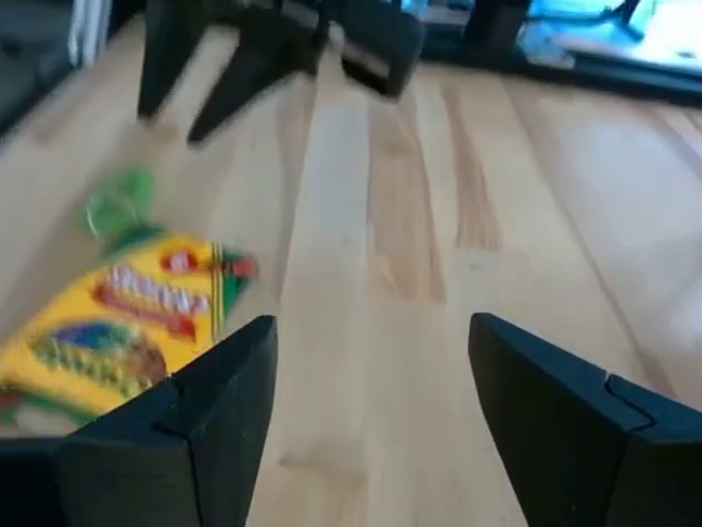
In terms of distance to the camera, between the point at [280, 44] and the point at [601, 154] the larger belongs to the point at [601, 154].
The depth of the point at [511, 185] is 35 cm.
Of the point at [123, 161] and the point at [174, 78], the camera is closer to the point at [174, 78].
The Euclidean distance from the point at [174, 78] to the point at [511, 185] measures 24 cm.
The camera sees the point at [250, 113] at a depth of 36 cm.
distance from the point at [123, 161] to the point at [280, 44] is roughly 14 cm
